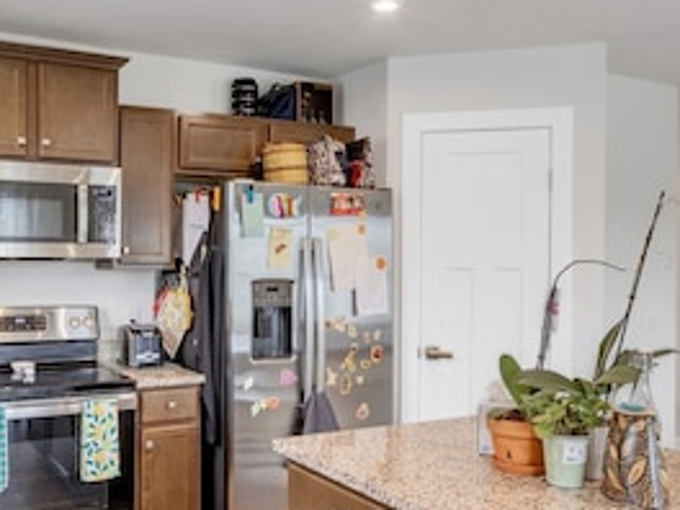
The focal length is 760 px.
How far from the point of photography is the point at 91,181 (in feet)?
10.9

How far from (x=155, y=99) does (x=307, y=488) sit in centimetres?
253

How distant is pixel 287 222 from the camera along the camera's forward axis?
11.5 ft

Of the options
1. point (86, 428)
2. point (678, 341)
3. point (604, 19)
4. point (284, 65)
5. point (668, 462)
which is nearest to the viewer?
point (668, 462)

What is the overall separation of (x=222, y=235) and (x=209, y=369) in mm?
611

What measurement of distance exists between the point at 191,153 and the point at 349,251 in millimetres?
909

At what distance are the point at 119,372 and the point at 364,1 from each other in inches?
76.7

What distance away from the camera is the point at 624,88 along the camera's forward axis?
4639 millimetres

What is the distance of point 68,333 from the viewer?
3507 mm

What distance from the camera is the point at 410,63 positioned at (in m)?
4.03

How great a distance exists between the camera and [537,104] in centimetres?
393

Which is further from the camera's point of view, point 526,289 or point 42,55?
point 526,289

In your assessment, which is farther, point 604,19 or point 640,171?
point 640,171

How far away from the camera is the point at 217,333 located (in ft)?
11.1

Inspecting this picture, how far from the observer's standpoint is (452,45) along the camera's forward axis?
385cm

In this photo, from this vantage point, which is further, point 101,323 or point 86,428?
point 101,323

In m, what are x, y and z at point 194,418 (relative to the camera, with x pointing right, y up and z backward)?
(-0.66, -0.73, -3.32)

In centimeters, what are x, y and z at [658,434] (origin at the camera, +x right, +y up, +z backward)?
(66, -38, -168)

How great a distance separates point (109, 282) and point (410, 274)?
60.6 inches

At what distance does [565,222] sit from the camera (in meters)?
3.87

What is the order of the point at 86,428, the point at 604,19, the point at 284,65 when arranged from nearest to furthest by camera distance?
1. the point at 86,428
2. the point at 604,19
3. the point at 284,65

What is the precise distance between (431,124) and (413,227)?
538 millimetres

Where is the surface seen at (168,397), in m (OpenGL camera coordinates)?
(-0.76, -0.63, -3.25)
